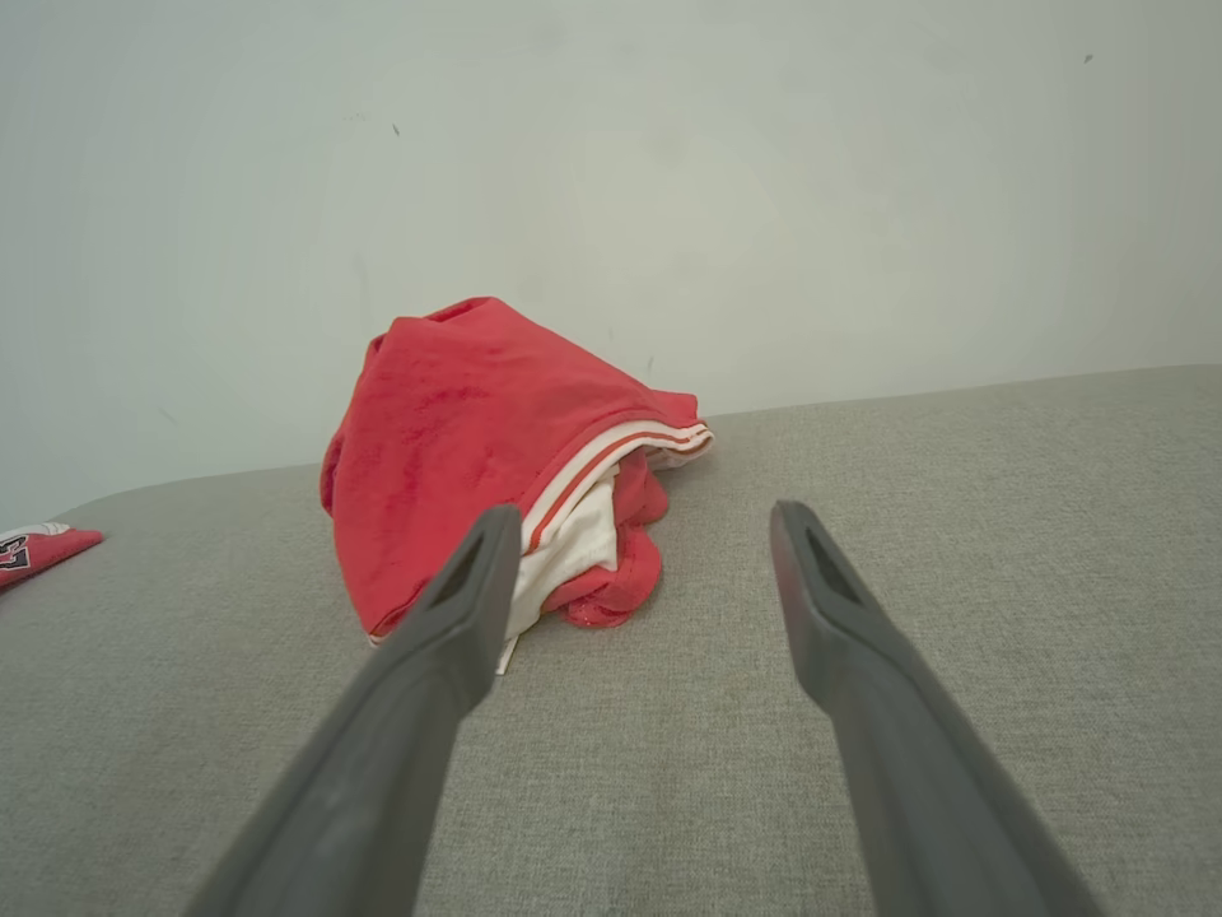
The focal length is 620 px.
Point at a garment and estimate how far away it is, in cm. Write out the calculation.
Pixel: (494, 418)
Endpoints: (339, 430), (659, 560)
Size in the image = √((659 - 339)² + (560 - 430)²) = 345 px
Real size ≈ 14.6 cm
Depth = focal length × real size / size in the image = 620 × 14.6 / 345 = 26.2 cm
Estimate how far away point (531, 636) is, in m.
0.271
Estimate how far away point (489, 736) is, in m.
0.232
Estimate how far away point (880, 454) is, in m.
0.360
